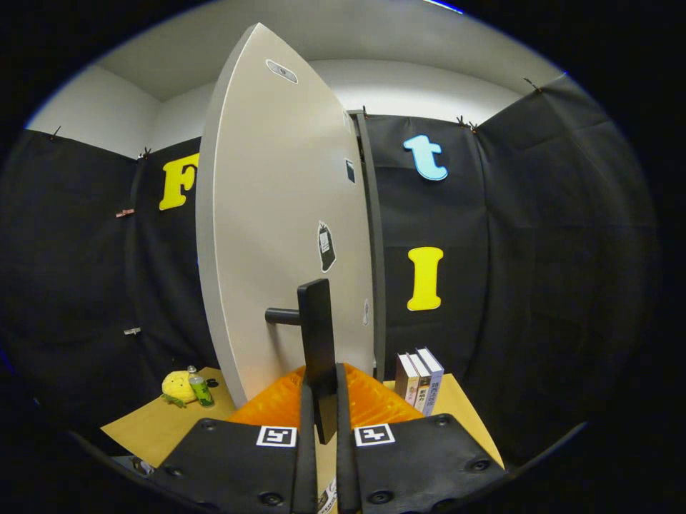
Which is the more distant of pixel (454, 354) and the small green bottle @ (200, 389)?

pixel (454, 354)

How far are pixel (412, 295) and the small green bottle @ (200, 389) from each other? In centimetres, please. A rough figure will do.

90 centimetres

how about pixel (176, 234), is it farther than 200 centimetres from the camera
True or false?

false

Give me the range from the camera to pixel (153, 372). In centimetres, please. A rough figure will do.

81 centimetres

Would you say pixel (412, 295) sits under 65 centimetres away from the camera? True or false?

false

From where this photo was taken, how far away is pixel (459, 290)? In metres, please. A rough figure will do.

0.91 metres

